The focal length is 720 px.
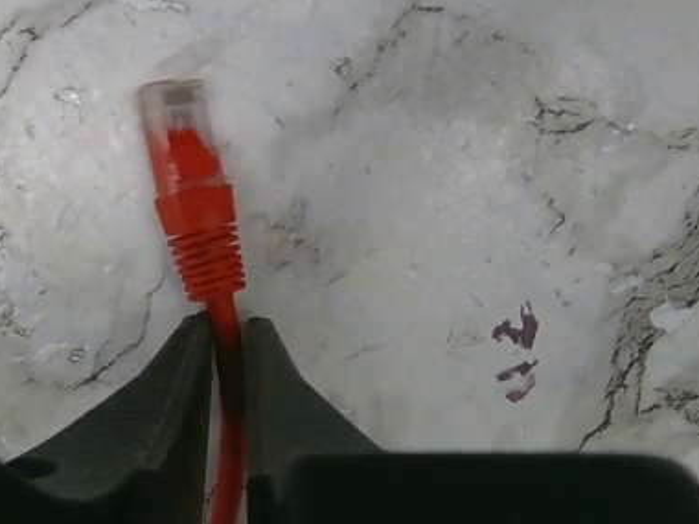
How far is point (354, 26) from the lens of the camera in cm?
14.4

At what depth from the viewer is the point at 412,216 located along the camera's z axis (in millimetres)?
154

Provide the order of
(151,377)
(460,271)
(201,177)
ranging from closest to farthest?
(151,377) → (201,177) → (460,271)

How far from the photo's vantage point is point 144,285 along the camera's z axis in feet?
0.482

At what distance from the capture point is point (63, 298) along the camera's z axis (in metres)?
0.145

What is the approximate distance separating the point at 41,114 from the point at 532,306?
0.111 metres

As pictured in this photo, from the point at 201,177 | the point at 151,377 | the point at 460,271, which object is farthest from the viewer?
the point at 460,271

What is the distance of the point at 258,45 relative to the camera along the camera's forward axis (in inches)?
5.59

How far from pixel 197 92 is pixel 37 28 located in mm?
34

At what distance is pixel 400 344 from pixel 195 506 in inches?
2.35

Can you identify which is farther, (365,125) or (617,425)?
(617,425)

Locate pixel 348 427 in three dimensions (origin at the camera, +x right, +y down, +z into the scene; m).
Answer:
(0.000, 0.020, 0.090)

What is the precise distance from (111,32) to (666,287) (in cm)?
13.0

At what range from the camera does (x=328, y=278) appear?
0.503 ft

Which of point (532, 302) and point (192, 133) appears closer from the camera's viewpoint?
point (192, 133)

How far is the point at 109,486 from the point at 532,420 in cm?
12.1

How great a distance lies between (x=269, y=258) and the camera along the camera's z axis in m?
0.150

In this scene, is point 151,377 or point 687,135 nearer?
point 151,377

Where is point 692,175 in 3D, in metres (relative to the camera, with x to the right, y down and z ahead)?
(0.073, -0.019, 0.163)

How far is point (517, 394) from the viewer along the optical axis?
0.543ft

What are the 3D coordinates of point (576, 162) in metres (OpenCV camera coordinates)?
(0.047, -0.021, 0.158)

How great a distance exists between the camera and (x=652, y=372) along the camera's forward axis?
17.0 centimetres
